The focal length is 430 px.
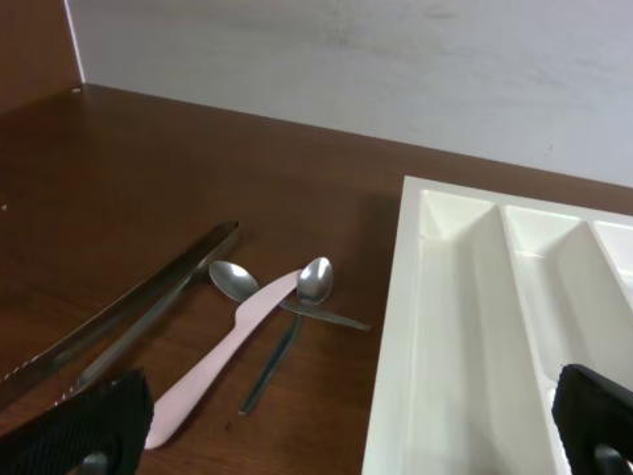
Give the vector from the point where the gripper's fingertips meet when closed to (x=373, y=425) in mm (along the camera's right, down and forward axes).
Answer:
(20, 56, 108)

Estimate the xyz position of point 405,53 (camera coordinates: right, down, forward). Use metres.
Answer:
(0.114, -0.235, 0.536)

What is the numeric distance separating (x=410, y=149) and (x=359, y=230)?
21.8 centimetres

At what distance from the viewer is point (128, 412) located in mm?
91

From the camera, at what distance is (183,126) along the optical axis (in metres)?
0.588

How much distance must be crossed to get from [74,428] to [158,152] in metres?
0.489

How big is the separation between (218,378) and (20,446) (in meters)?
0.223

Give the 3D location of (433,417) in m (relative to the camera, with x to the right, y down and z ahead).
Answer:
(0.073, 0.113, 0.262)

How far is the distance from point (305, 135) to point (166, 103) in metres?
0.217

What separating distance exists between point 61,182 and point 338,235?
28.6 centimetres

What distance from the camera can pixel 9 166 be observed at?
1.560 ft

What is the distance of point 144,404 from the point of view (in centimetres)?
9.7

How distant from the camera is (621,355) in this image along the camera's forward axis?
0.277 meters

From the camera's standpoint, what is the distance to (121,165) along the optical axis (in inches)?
19.44

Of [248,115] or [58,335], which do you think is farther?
[248,115]

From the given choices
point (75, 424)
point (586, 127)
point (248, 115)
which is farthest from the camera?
point (248, 115)

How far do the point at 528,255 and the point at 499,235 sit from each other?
6.6cm

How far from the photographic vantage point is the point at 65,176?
46.8 centimetres

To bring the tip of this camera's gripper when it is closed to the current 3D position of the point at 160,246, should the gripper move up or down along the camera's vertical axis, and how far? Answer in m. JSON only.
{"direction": "up", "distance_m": 0.027}

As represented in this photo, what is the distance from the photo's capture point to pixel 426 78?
0.545 m

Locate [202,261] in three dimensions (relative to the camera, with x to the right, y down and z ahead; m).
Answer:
(-0.092, 0.020, 0.359)

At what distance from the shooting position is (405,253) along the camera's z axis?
0.316 m

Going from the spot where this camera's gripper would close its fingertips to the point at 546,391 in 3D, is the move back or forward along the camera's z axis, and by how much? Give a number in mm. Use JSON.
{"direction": "forward", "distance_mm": 130}

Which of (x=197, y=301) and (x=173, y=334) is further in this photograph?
(x=197, y=301)

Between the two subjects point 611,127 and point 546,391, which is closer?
point 546,391

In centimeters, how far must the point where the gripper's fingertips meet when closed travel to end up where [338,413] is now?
18.3

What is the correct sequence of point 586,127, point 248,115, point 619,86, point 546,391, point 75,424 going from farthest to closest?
point 248,115 > point 586,127 > point 619,86 > point 546,391 > point 75,424
